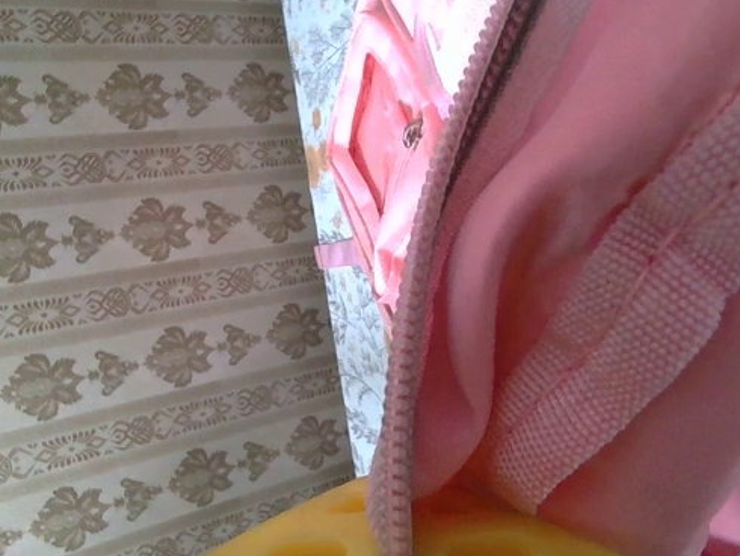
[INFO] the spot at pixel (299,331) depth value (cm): 71.9
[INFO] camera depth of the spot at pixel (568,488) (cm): 7.7
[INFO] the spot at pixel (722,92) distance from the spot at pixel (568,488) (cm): 5.4
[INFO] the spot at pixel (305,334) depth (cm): 72.2
